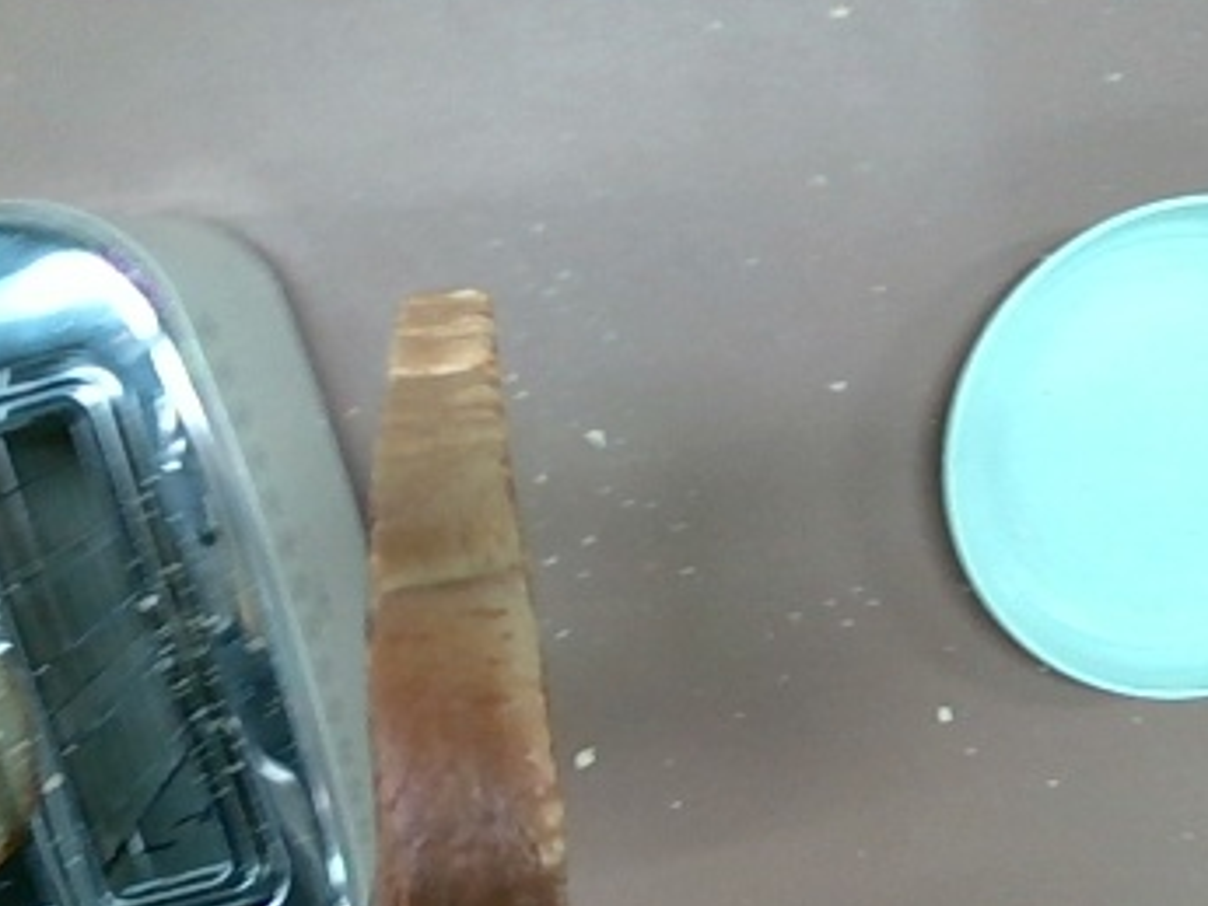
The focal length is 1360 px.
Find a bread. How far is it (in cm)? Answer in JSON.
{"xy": [460, 715], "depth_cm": 13.8}
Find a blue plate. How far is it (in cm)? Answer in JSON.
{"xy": [1199, 421], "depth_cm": 54.0}
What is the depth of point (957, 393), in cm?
52.3
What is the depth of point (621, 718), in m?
0.563
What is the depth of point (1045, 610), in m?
0.546
